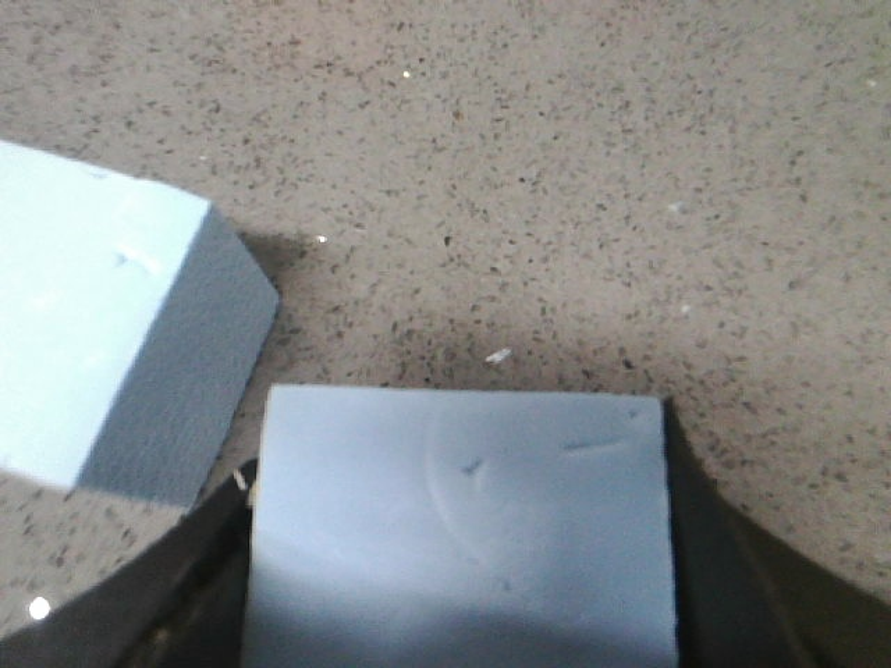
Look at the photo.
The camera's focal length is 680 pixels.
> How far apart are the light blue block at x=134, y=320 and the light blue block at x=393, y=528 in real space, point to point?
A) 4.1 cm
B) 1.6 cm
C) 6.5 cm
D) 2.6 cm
C
